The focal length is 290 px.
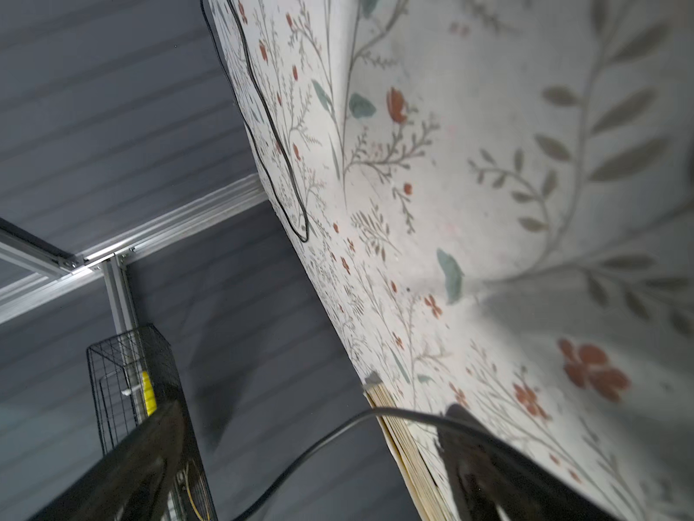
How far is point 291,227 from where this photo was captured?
47.6cm

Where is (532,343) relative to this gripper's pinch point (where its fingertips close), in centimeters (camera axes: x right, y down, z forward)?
(7.0, -2.4, 0.6)

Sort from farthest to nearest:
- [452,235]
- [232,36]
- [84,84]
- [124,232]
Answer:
[124,232], [84,84], [232,36], [452,235]

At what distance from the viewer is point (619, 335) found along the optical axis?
0.074 metres

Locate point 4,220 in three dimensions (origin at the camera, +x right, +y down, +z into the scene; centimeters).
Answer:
(-56.9, -6.1, 41.6)

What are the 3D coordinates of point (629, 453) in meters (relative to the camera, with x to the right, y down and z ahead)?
(0.073, 0.047, 0.087)

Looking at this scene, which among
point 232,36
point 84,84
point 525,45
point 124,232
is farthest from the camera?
point 124,232

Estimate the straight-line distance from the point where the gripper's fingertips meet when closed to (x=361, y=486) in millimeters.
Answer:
514

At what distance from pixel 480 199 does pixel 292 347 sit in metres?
0.530

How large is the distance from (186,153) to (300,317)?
370 mm

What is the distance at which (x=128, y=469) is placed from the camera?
0.210 feet

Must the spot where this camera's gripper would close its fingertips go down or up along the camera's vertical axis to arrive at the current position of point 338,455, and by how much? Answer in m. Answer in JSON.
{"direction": "down", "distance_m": 0.269}

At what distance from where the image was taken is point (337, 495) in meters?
0.497

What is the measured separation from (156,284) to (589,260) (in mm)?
693

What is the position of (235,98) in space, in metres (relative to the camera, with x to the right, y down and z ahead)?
(-0.188, -0.253, 0.464)

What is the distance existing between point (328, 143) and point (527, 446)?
0.169 meters

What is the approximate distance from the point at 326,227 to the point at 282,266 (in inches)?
14.61

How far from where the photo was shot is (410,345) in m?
0.206

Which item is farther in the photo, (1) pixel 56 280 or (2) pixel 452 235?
(1) pixel 56 280

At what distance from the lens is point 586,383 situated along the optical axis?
89 mm

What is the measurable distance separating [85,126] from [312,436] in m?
0.592

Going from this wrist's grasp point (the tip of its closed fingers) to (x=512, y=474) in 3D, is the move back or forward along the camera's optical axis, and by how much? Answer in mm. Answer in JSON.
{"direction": "back", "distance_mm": 25}

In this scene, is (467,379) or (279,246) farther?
(279,246)

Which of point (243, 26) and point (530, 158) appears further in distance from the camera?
point (243, 26)

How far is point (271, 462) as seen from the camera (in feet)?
1.639

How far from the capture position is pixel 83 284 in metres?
0.568

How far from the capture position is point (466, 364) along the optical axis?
14.6cm
